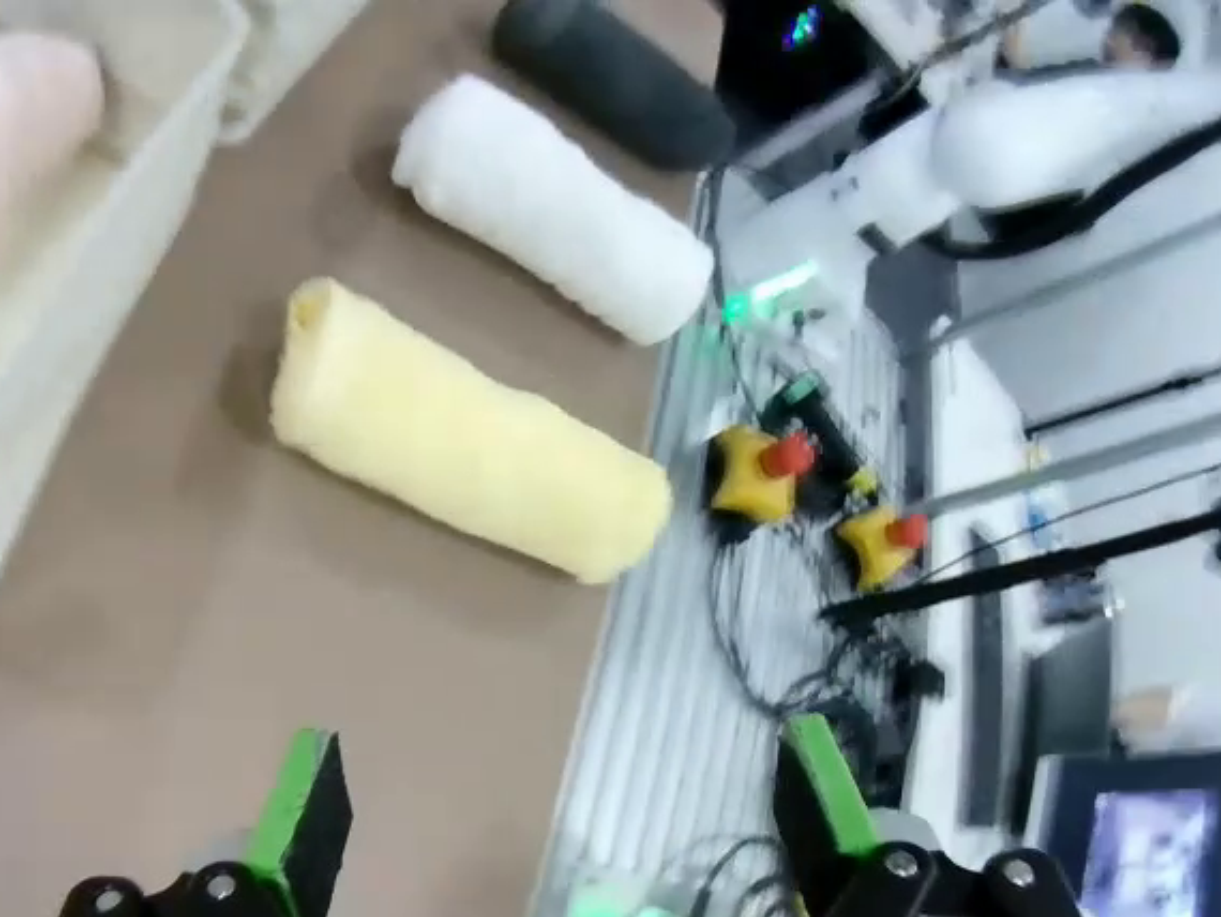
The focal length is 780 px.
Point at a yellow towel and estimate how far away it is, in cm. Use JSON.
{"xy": [463, 433], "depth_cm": 35.9}
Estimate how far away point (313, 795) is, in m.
0.119
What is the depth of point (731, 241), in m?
0.856
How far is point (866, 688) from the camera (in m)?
0.838
